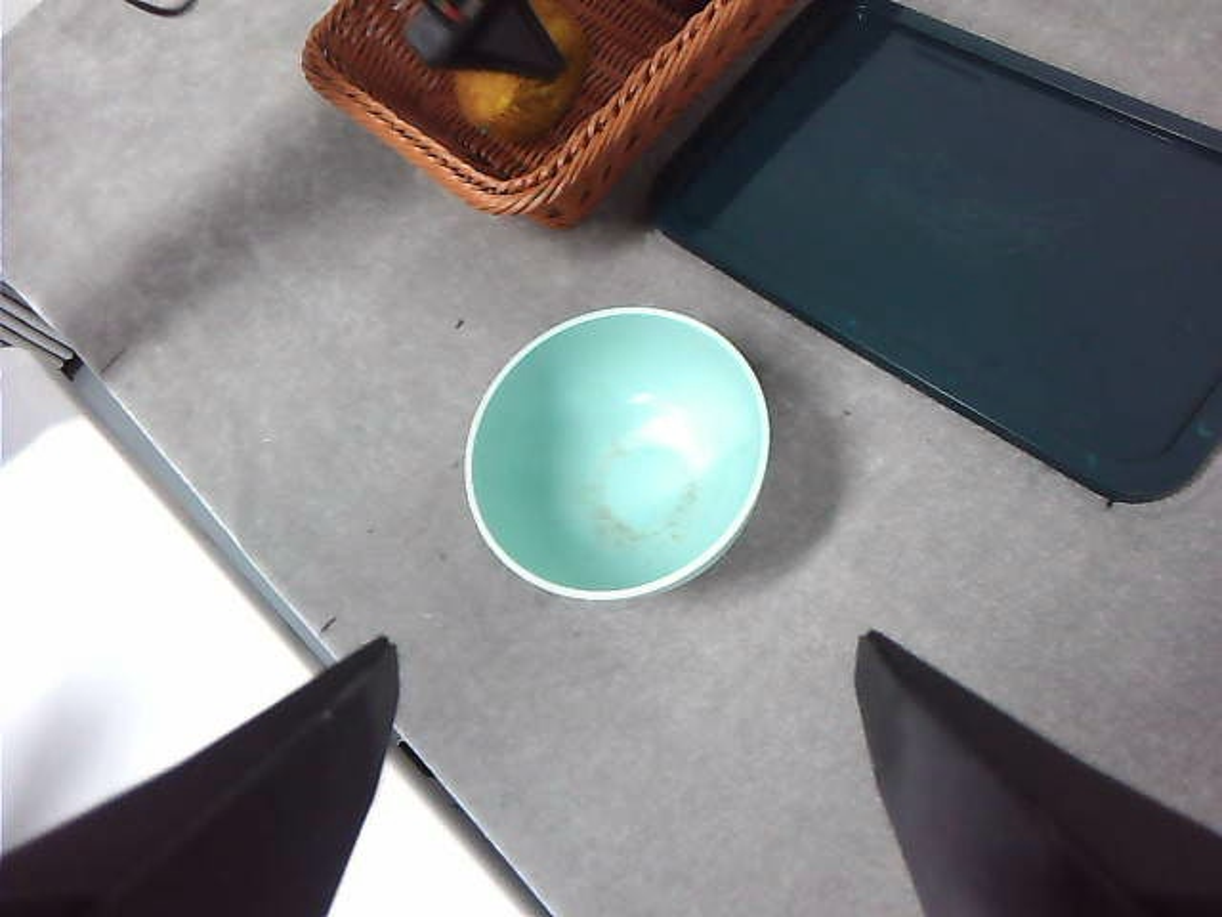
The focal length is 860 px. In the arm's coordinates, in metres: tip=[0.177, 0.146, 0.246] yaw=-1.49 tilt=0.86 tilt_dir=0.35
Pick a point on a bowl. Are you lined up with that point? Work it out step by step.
Bowl: pixel (615, 453)
Where the gripper would land, going straight down: (798, 792)
Offset right in the picture ≈ -0.068 m
Offset up in the picture ≈ 0.141 m
Picture right, in the arm's axes = (cos(yaw), sin(yaw)) = (cos(-1.49), sin(-1.49)) = (0.081, -0.997)
Picture up, in the arm's axes = (-sin(yaw), cos(yaw)) = (0.997, 0.081)
Move = offset right × picture right + offset up × picture up = -0.068 × (0.081, -0.997) + 0.141 × (0.997, 0.081) = (0.135, 0.079) m
New position = tip + move = (0.177, 0.146) + (0.135, 0.079) = (0.312, 0.225) m
Distance to move = √(0.135² + 0.079²) = 0.156 m
Lined up (within 0.02 m)? 0.156 ≥ 0.02, so no
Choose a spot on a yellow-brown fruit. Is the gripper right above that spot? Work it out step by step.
Yellow-brown fruit: pixel (520, 86)
Where the gripper would land, going straight down: (798, 792)
Offset right in the picture ≈ -0.103 m
Offset up in the picture ≈ 0.316 m
Picture right, in the arm's axes = (cos(yaw), sin(yaw)) = (cos(-1.49), sin(-1.49)) = (0.081, -0.997)
Picture up, in the arm's axes = (-sin(yaw), cos(yaw)) = (0.997, 0.081)
Move = offset right × picture right + offset up × picture up = -0.103 × (0.081, -0.997) + 0.316 × (0.997, 0.081) = (0.307, 0.128) m
New position = tip + move = (0.177, 0.146) + (0.307, 0.128) = (0.484, 0.274) m
Distance to move = √(0.307² + 0.128²) = 0.333 m
Lined up (within 0.02 m)? 0.333 ≥ 0.02, so no
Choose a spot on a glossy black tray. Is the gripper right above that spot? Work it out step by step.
Glossy black tray: pixel (955, 230)
Where the gripper would land, going straight down: (798, 792)
Offset right in the picture ≈ 0.087 m
Offset up in the picture ≈ 0.229 m
Picture right, in the arm's axes = (cos(yaw), sin(yaw)) = (cos(-1.49), sin(-1.49)) = (0.081, -0.997)
Picture up, in the arm's axes = (-sin(yaw), cos(yaw)) = (0.997, 0.081)
Move = offset right × picture right + offset up × picture up = 0.087 × (0.081, -0.997) + 0.229 × (0.997, 0.081) = (0.235, -0.068) m
New position = tip + move = (0.177, 0.146) + (0.235, -0.068) = (0.412, 0.078) m
Distance to move = √(0.235² + (-0.068)²) = 0.245 m
Lined up (within 0.02 m)? 0.245 ≥ 0.02, so no
